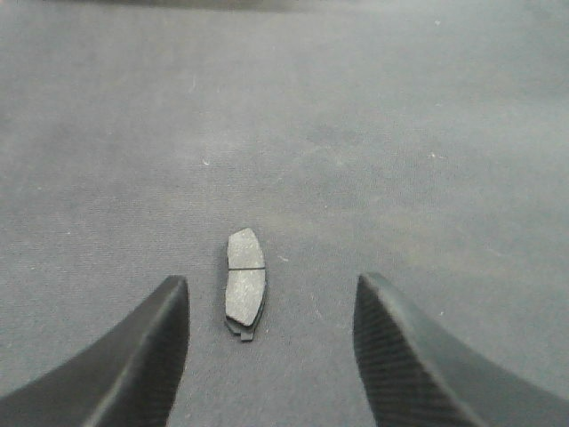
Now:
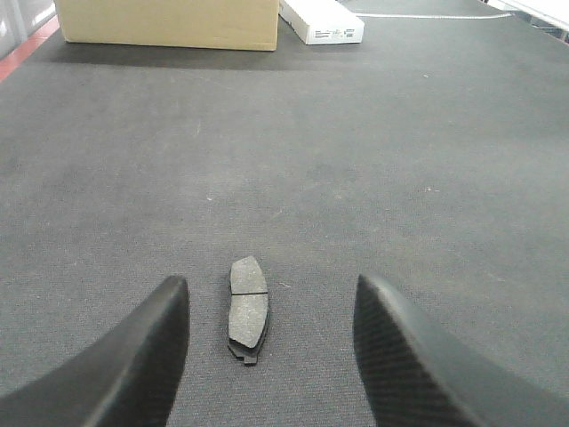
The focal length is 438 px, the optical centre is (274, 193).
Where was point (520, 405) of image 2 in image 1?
on the gripper
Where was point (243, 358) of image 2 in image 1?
[239, 335]
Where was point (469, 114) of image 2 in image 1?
[480, 68]
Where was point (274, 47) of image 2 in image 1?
out of view
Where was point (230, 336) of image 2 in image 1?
[227, 313]
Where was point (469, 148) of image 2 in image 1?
[478, 108]
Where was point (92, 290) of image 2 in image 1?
[87, 261]
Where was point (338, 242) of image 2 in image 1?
[337, 212]
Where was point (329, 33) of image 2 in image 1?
out of view
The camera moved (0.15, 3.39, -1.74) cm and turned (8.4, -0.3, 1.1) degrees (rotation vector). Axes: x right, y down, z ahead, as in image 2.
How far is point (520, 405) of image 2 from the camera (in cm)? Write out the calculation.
Match in image 1: it moves with the camera, so can't triangulate
Estimated depth: about 6.4 cm
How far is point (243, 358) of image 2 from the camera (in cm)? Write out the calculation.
Match in image 1: (239, 335)
Lens distortion: small
Without the rotation = (239, 335) rotated by (-8.4, 0.3, -1.1) degrees = (243, 411)
Disparity in y = 411 - 358 = 53 px
Pixels from centre = 411 - 193 = 218 px
Depth = (focal length * move down - pixels from centre * move ahead) / disparity = (438 * 3.39 - 218 * (-1.74)) / 53 = (1484.82 - (-379.32)) / 53 = 1864.14 / 53 = 35.2 cm
